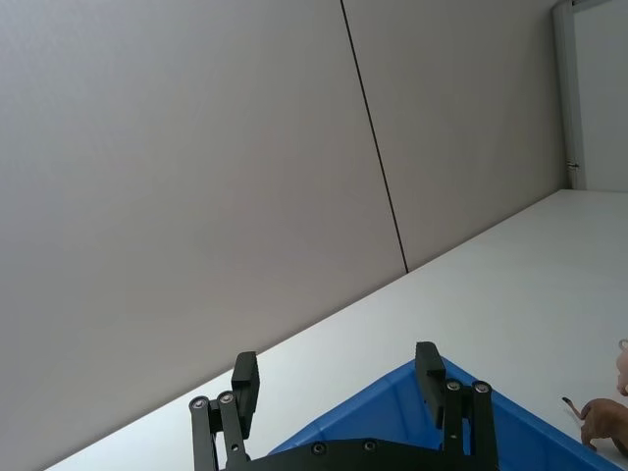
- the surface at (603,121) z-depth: 66.1 centimeters
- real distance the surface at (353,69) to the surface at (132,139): 31.7 centimeters
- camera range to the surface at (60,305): 43.5 centimeters
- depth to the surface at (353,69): 55.9 centimeters
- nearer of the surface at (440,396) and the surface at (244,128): The surface at (440,396)
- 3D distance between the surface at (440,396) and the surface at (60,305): 44.2 centimeters
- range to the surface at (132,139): 44.7 centimeters
